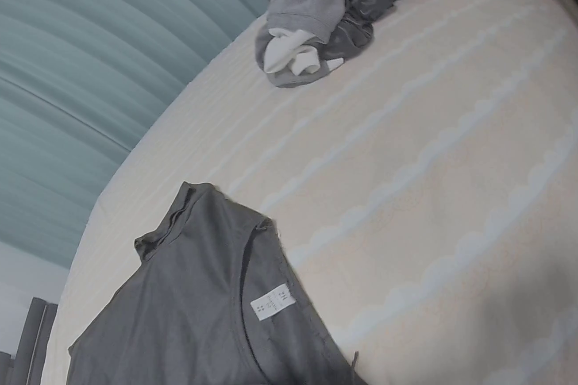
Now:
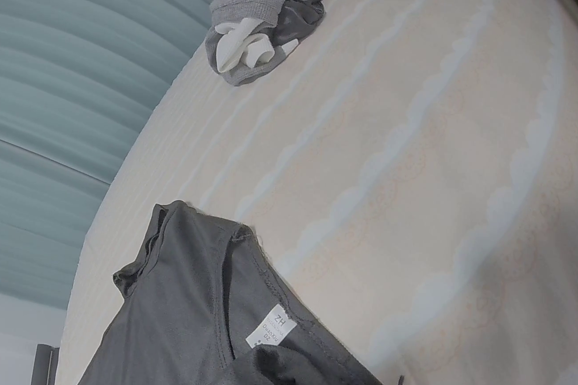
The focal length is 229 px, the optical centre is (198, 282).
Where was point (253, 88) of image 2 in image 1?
[294, 94]
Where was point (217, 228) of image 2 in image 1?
[244, 216]
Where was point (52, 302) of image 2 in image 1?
[55, 259]
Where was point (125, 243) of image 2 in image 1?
[145, 212]
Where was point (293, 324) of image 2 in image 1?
[292, 300]
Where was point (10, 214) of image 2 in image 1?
[24, 165]
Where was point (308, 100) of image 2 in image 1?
[340, 121]
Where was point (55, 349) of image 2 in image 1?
[51, 305]
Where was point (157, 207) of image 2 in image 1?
[185, 185]
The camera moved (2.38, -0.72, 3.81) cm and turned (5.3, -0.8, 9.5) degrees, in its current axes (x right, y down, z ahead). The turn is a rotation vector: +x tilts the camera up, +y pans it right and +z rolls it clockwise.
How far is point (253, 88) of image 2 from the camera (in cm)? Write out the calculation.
In image 1: (294, 94)
Lens distortion: too large to triangulate
Estimated depth ≈ 25.2 cm
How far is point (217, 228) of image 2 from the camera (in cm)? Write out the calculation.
In image 1: (244, 216)
Lens distortion: small
With the camera's turn undone = (244, 216) rotated by (-5.3, 0.8, -9.5) degrees = (237, 231)
Shift in x = 237 - 217 = 20 px
Pixels from centre = 237 - 198 = 39 px
Depth = (focal length * move right - pixels from centre * move ahead) / shift = (229 * 2.38 - 39 * 3.81) / 20 = (545.02 - 148.59) / 20 = 396.43 / 20 = 19.8 cm
